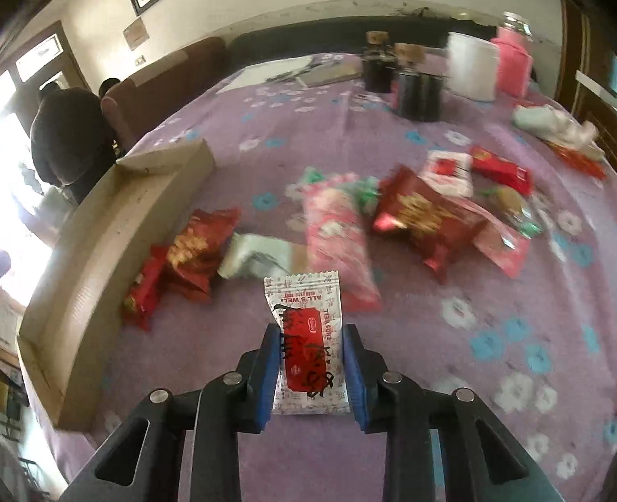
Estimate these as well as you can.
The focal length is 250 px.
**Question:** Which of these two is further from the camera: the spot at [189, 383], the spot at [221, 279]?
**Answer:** It would be the spot at [221, 279].

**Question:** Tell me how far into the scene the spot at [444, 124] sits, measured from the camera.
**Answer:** 223 mm.

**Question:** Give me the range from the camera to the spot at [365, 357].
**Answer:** 85 mm from the camera.

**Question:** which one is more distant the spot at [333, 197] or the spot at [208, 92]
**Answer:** Farther: the spot at [208, 92]

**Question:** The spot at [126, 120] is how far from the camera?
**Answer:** Maybe 898 mm.

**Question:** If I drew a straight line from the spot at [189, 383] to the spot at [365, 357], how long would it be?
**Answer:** It's about 109 mm.

